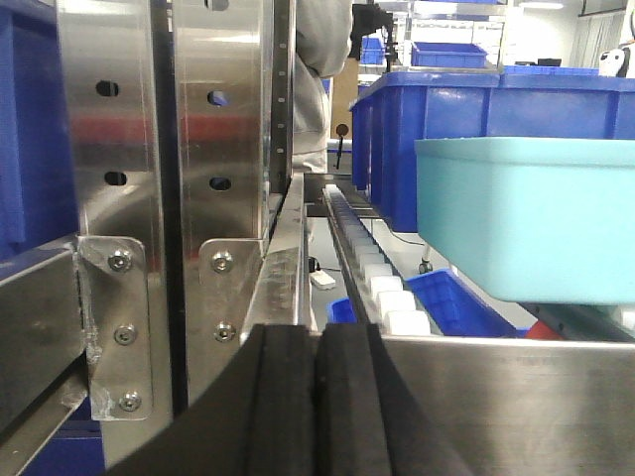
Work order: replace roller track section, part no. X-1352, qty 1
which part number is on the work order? X-1352
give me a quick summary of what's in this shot A metal frame with bolts and a row of white rollers runs away from the camera, with blue and light teal plastic bins around it and dark gripper fingers at the bottom.
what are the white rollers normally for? They let bins or boxes roll along easily.
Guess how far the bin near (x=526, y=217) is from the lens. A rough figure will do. 303 millimetres.
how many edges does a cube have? 12 edges
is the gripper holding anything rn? Nothing that I can see
